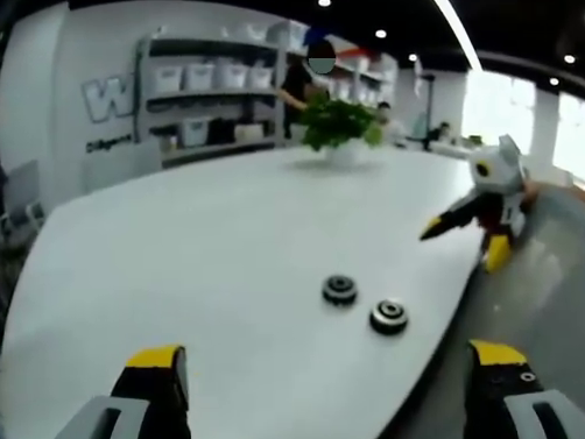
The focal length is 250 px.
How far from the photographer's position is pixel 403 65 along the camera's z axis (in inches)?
160.07

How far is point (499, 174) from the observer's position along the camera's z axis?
240 millimetres

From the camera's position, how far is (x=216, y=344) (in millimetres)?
224

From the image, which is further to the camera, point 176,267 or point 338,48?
point 338,48

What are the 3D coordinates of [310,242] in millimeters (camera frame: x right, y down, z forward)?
(30, 39, 417)

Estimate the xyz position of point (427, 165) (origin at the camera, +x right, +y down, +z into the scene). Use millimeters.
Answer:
(705, -295, 1159)

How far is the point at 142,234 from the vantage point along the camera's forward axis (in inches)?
17.76

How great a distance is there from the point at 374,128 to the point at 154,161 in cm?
106.7

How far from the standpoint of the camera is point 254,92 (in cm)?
223.7

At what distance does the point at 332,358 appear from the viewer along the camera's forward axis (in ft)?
0.682

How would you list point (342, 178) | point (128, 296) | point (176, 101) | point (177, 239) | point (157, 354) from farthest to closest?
point (176, 101), point (342, 178), point (177, 239), point (128, 296), point (157, 354)

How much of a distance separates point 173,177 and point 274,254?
2.349 ft

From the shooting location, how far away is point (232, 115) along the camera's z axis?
8.964 ft

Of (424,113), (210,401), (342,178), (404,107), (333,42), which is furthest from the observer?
(404,107)

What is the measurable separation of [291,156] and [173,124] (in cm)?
186.6

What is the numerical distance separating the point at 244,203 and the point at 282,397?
47.8 centimetres

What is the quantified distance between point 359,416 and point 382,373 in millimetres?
51

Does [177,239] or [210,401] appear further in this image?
[177,239]

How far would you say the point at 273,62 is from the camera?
254.7 centimetres

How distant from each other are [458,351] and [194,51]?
284.7 cm

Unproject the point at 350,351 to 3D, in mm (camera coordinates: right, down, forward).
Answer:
(54, 129, 214)

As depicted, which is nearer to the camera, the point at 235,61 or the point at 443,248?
the point at 443,248

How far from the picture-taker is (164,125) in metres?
2.285
